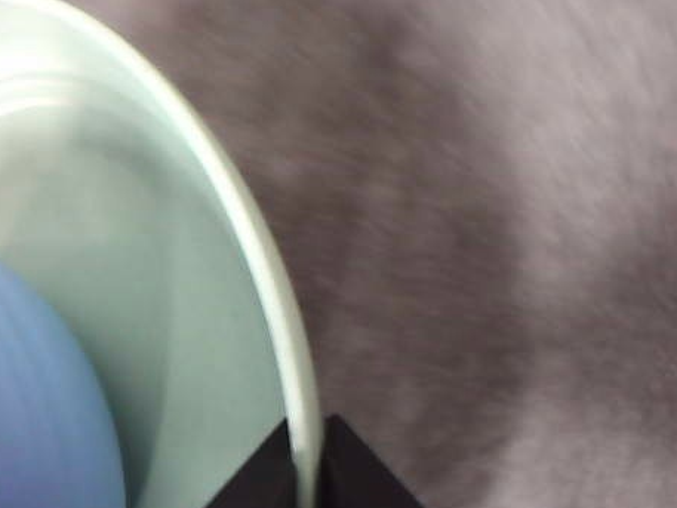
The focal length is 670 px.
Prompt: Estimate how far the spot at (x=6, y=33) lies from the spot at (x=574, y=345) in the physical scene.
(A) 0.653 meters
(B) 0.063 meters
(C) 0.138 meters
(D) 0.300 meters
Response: C

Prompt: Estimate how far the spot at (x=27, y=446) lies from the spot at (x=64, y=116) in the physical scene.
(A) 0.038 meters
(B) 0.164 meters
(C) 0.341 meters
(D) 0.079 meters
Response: D

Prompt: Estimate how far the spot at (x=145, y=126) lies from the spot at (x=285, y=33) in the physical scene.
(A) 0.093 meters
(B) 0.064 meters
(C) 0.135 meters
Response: B

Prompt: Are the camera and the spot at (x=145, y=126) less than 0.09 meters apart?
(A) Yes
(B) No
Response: B

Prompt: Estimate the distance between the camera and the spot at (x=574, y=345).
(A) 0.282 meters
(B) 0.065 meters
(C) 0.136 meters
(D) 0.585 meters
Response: C

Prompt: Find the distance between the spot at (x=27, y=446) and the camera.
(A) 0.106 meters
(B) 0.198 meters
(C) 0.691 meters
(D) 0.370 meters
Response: A

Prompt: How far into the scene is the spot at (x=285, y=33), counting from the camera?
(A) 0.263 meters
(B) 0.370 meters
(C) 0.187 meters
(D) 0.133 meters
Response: C

